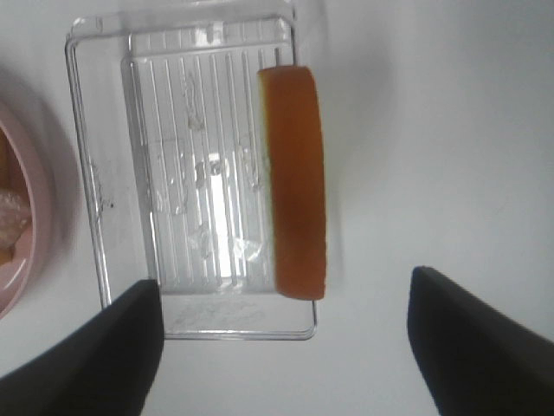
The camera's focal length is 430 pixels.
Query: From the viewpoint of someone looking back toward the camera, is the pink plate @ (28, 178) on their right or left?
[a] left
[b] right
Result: [b]
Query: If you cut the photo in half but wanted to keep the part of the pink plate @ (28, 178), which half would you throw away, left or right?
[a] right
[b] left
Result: [a]
